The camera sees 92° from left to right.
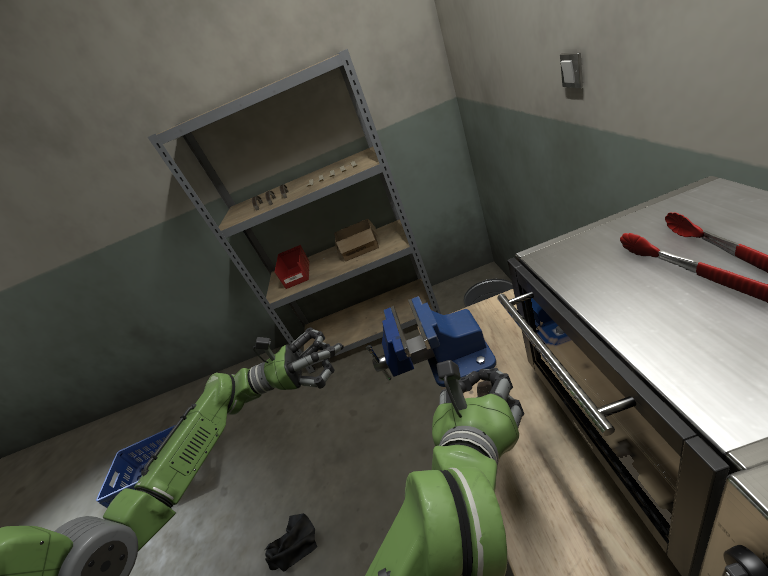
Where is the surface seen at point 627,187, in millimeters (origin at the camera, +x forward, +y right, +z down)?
(982, 644, -266)

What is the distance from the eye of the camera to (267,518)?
165.2 cm

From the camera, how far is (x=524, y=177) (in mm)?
1576

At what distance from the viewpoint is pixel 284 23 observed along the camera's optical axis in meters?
1.739

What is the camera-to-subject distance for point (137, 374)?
261.4 centimetres

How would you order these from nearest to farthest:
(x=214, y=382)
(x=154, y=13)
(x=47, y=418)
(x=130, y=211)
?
(x=214, y=382) < (x=154, y=13) < (x=130, y=211) < (x=47, y=418)

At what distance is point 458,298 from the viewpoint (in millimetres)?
2409

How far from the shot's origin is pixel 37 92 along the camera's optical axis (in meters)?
1.726

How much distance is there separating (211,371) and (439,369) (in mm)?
2699

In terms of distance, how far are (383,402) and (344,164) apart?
127.1 cm

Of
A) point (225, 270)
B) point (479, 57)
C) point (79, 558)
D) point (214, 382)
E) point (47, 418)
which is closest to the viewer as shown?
point (79, 558)

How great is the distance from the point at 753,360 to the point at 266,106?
2.078 meters

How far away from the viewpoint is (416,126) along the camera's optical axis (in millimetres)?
2063

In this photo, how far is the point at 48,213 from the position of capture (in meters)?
1.996

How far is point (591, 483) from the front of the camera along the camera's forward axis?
52.5cm

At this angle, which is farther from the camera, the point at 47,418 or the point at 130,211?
the point at 47,418

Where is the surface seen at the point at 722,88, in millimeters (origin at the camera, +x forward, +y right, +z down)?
(649, 591, -349)

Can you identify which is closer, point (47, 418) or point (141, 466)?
point (141, 466)

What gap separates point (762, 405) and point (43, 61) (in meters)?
2.551

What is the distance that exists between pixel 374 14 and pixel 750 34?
1.627 m

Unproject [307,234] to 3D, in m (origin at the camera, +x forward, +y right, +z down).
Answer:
(2.284, -0.470, -0.329)

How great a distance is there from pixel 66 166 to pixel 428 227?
198.3 cm
